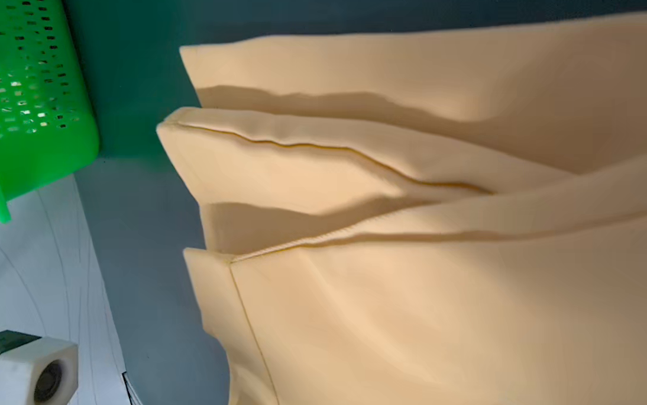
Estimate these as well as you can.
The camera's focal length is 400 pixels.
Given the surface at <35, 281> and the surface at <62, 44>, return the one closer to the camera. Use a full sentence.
Checking the surface at <35, 281> against the surface at <62, 44>, the one with less depth is the surface at <62, 44>.
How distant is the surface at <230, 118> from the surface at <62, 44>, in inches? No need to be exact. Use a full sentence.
Going straight from the surface at <62, 44> to the surface at <230, 118> covers 11 inches.
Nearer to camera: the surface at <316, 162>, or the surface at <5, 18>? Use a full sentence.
Weighing the surface at <316, 162> against the surface at <5, 18> for camera distance, the nearer is the surface at <316, 162>.
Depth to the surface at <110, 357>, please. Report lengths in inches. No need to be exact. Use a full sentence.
The camera's distance to the surface at <110, 357> comes out to 26 inches.
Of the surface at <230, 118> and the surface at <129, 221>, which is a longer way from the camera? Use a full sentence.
Of the surface at <230, 118> and the surface at <129, 221>, the one sitting further away is the surface at <129, 221>.
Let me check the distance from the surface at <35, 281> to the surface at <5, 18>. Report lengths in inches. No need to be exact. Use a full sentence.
The distance separating the surface at <35, 281> and the surface at <5, 18> is roughly 16 inches.
